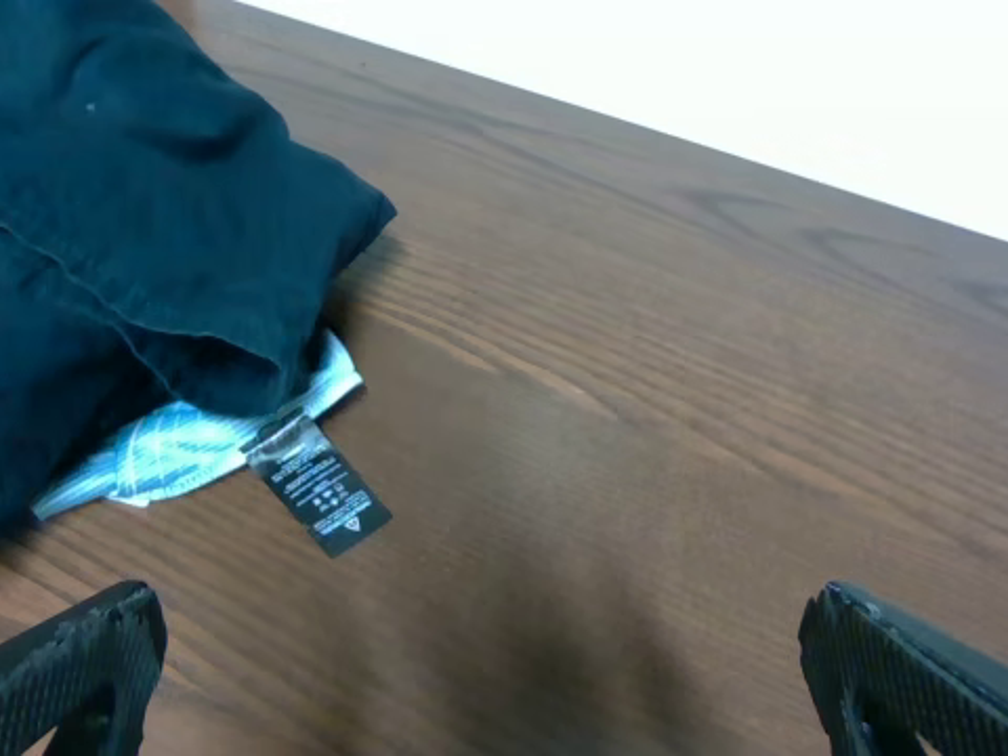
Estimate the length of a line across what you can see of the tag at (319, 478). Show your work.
Real size: about 3.0 cm
Edges: (287, 507), (344, 457)
Apparent size = sqrt((344 - 287)^2 + (507 - 457)^2) = 76 px
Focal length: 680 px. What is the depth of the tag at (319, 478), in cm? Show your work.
Distance from the camera = focal length * real size / apparent size = 680 * 3.0 / 76 = 26.8 cm
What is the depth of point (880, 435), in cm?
34.5
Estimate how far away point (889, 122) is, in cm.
51.6
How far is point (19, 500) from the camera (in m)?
0.220
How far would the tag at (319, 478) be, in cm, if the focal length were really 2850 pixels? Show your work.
Distance from the camera = focal length * real size / apparent size = 2850 * 3.0 / 76 = 112.5 cm
